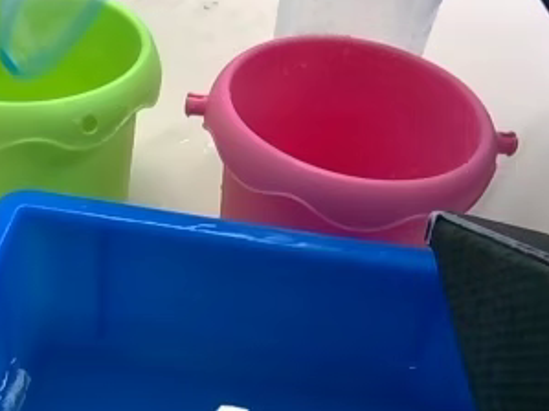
Has the spot at (x=461, y=175) got more than 12 centimetres of space between it and the camera?
Answer: Yep.
Compute the depth of the spot at (x=261, y=171) in camera coordinates.
Answer: About 24.5 centimetres.
What's the camera depth reading for the spot at (x=74, y=222)?
Answer: About 22.8 centimetres.
Can you tell if the spot at (x=26, y=322) is closer to the camera than the spot at (x=272, y=65)?
Answer: Yep.
Give me the range from the camera to the spot at (x=289, y=103).
Answer: About 32.7 centimetres.
